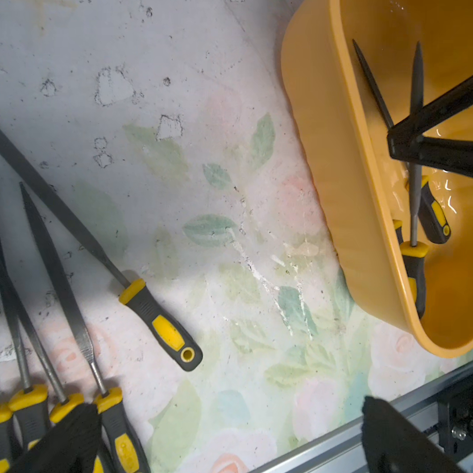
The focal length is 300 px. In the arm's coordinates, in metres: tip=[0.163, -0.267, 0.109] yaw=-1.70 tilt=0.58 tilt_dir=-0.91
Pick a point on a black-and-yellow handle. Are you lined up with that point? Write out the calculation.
Black-and-yellow handle: at (175, 340)
Where the gripper would land: (169, 314)
Gap right in the picture ≈ 0.002 m
Gap up in the picture ≈ -0.013 m
Picture right, in the arm's axes = (cos(yaw), sin(yaw)) = (cos(-1.70), sin(-1.70)) = (-0.129, -0.992)
Picture up, in the arm's axes = (-sin(yaw), cos(yaw)) = (0.992, -0.129)
Move = gap right × picture right + gap up × picture up = 0.002 × (-0.129, -0.992) + (-0.013) × (0.992, -0.129) = (-0.013, 0.000) m
Goal = tip + move = (0.163, -0.267) + (-0.013, 0.000) = (0.150, -0.267) m
Length of the move = √((-0.013)² + 0.000²) = 0.013 m
Lined up (within 0.02 m)? 0.013 < 0.02, so yes
